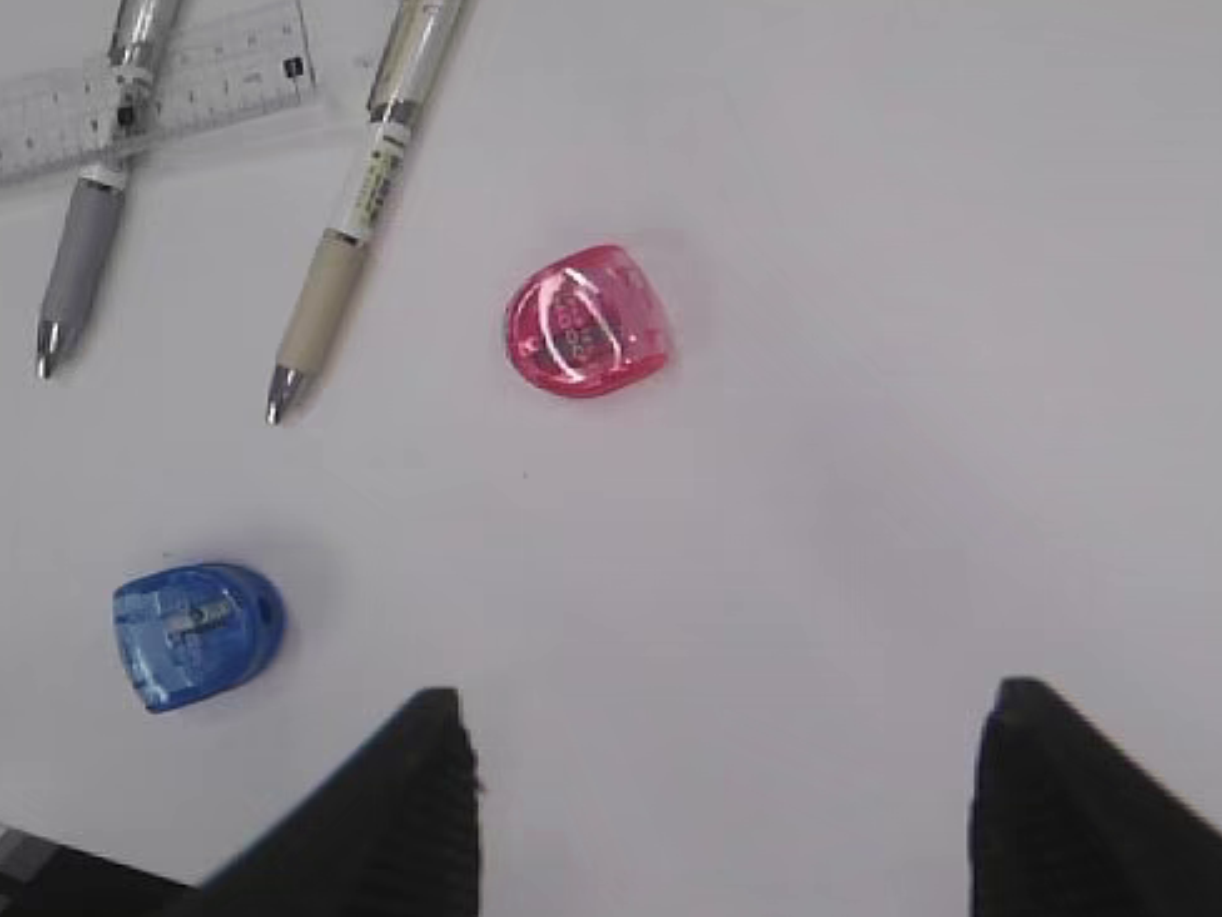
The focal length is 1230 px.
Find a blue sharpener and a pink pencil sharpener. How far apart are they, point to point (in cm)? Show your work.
Blue sharpener: at (199, 627), depth ≈ 32.8 cm
Pink pencil sharpener: at (587, 321), depth ≈ 32.5 cm
Offset across the image ≈ 13.1 cm
Depth offset = 32.8 − 32.5 = 0.3 cm
Straight-line distance = √(offset across the image² + depth offset²) = √(13.1² + 0.3²) = 13.1 cm
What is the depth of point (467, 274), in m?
0.34
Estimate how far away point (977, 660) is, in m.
0.33
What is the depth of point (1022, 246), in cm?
33.5
